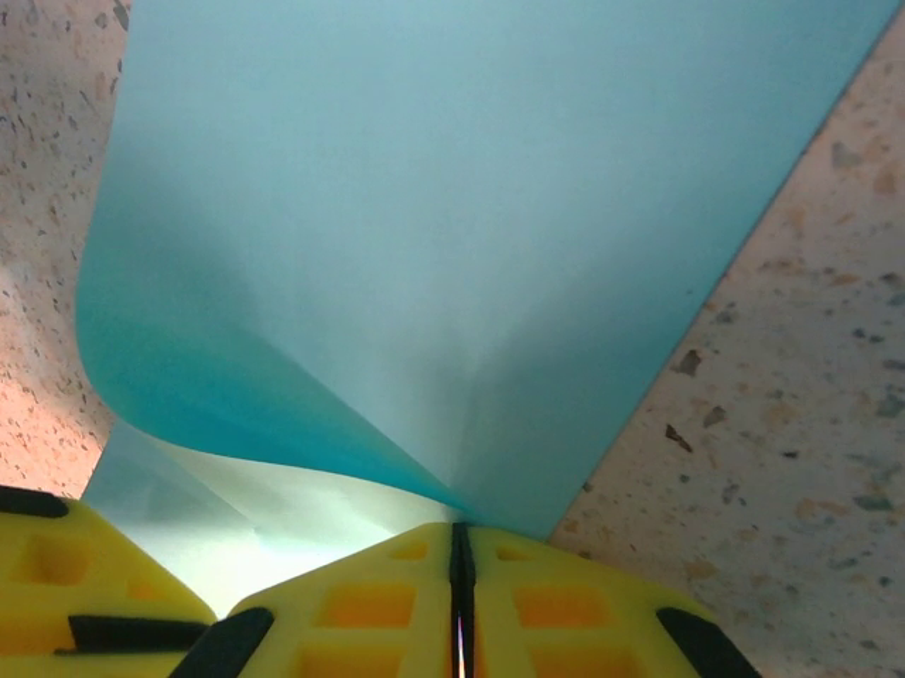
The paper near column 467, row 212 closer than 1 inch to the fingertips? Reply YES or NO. NO
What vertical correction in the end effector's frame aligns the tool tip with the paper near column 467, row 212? 0.056 m up
